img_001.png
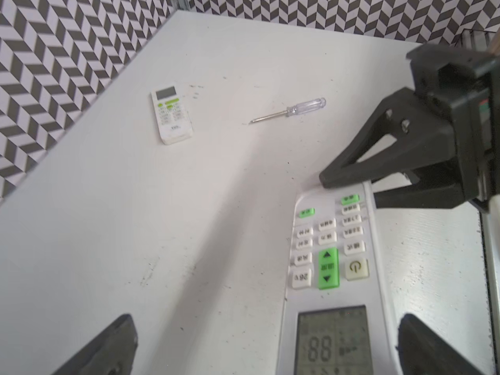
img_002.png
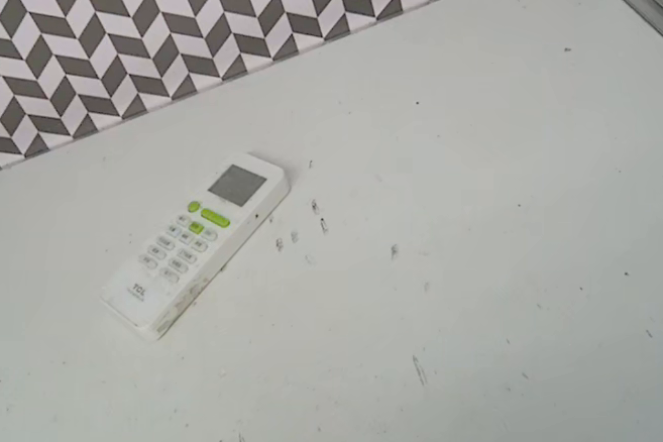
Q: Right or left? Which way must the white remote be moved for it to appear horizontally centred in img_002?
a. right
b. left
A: a
